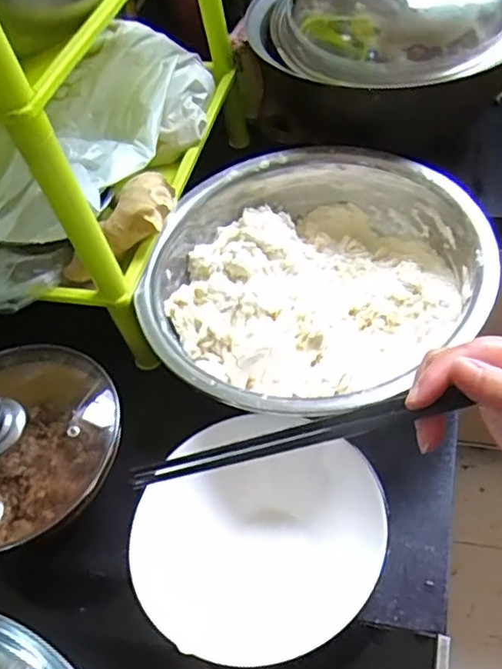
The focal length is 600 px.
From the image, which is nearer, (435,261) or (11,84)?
(11,84)

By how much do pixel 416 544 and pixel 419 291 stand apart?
0.859 feet

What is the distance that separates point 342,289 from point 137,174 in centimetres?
24.6

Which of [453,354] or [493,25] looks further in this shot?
[493,25]

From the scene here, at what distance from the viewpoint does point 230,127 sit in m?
0.872

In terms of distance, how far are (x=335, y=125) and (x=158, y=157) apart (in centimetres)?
22.4

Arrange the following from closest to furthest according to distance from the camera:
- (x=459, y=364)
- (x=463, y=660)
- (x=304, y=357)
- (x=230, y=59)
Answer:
1. (x=459, y=364)
2. (x=304, y=357)
3. (x=230, y=59)
4. (x=463, y=660)

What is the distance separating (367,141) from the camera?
0.764m

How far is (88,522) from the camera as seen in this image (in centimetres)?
56.3

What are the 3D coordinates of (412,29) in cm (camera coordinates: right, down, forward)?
(18.4, -34.6, 67.2)

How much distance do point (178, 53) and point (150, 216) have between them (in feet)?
0.956

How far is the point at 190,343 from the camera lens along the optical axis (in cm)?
58.6

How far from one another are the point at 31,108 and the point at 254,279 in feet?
0.834

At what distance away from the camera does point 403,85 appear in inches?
24.38

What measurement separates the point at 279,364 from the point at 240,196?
0.871 feet

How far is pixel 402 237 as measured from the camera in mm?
677

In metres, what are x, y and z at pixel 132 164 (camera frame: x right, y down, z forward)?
(-0.121, -0.177, 0.646)

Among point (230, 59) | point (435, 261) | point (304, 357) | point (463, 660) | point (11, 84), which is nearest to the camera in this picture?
point (11, 84)

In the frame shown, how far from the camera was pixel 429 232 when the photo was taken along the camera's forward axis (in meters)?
0.646

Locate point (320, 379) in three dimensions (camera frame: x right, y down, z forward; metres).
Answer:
(0.068, 0.043, 0.568)

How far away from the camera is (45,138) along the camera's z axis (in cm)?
45.2

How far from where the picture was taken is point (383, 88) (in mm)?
631

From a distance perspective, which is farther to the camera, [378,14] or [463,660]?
[463,660]
